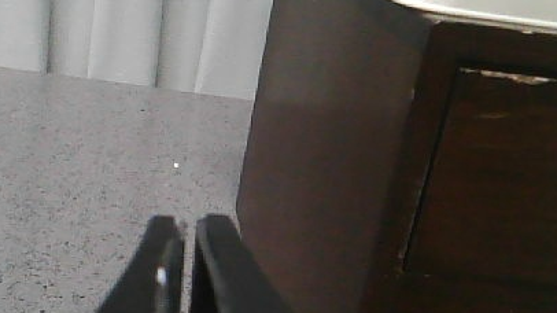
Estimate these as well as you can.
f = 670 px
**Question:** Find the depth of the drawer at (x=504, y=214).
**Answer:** Roughly 24 centimeters.

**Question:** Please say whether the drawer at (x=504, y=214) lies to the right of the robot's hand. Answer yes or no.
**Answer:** Yes.

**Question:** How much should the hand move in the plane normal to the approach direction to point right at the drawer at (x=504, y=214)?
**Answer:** Right 11 centimeters and down 6 centimeters.

